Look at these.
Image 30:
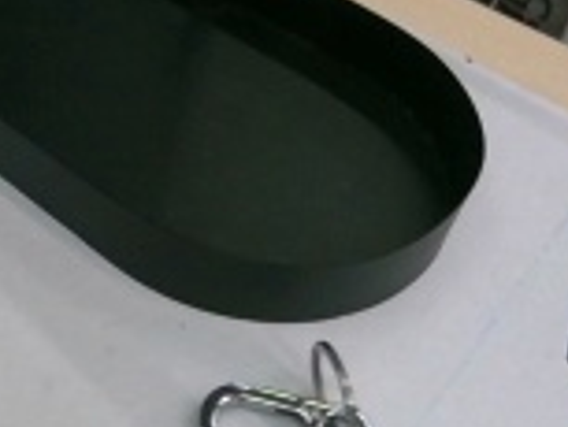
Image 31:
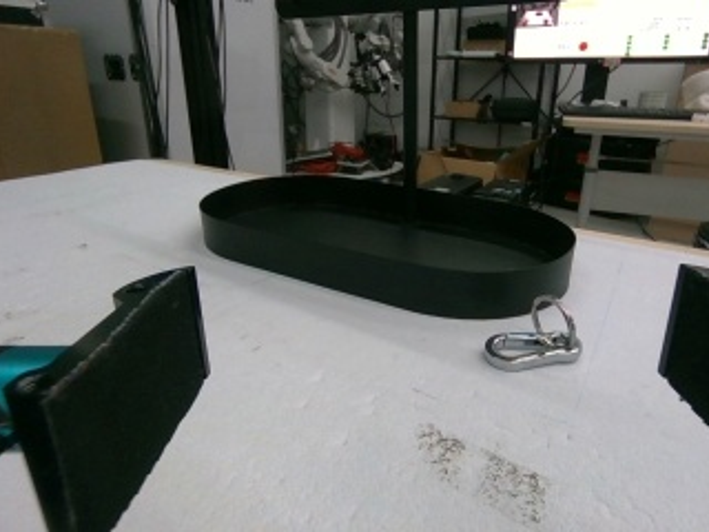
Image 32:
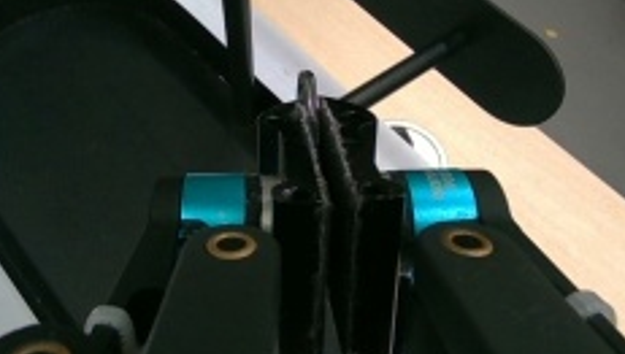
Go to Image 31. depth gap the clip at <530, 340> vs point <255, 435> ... 0.049 m
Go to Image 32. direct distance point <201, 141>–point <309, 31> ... 0.115 m
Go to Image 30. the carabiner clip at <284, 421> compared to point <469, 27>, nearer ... the carabiner clip at <284, 421>
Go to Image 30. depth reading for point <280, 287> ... 0.248 m
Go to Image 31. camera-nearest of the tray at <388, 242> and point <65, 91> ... the tray at <388, 242>
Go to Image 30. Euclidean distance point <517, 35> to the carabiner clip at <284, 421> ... 0.276 m
